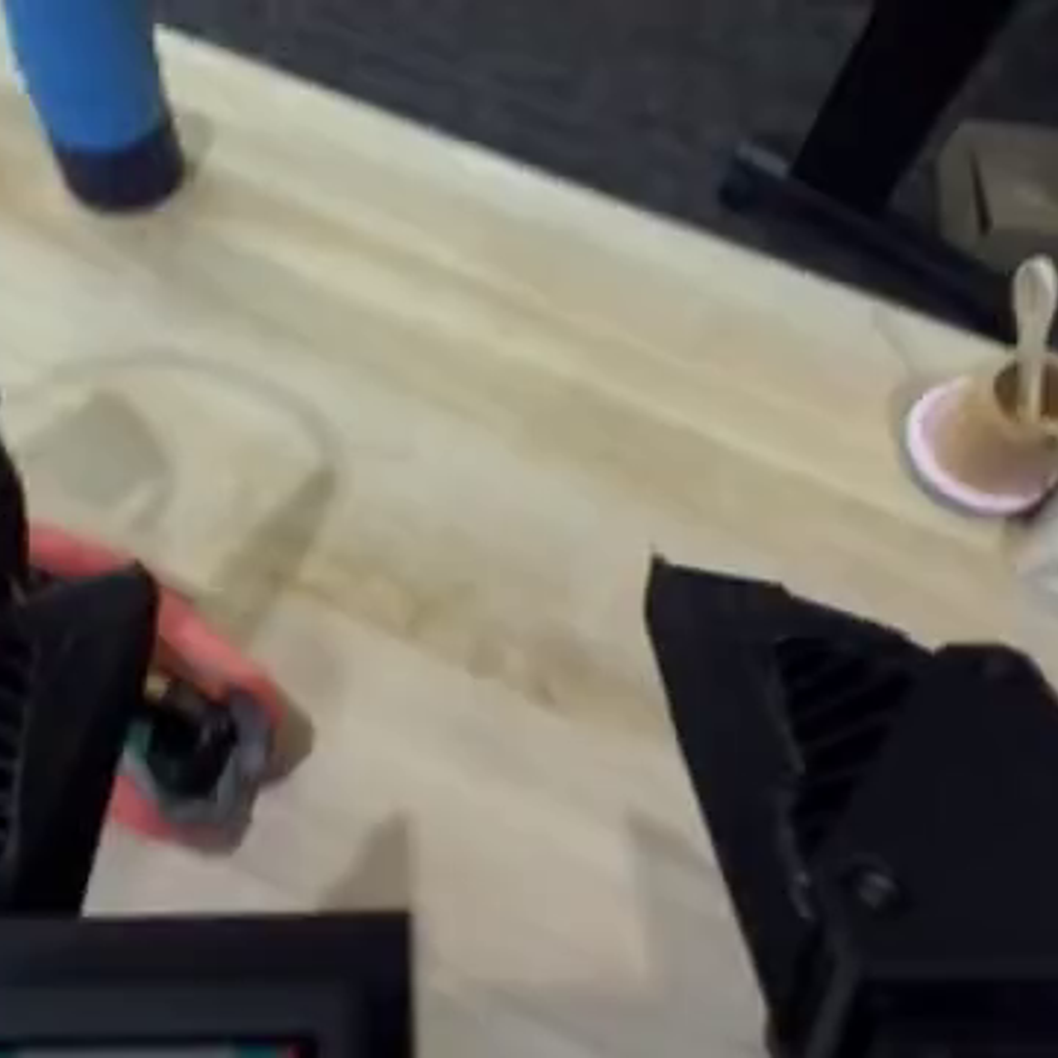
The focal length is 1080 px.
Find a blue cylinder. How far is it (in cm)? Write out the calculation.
Pixel: (119, 92)
Edge pixels: (39, 112), (162, 84)
Apparent size = √((162 - 39)² + (112 - 84)²) = 126 px
True size ≈ 6.8 cm
Depth = focal length · true size / apparent size = 1080 · 6.8 / 126 = 58.3 cm
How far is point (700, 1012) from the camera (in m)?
0.488
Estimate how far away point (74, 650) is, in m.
0.157
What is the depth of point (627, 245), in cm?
65.2
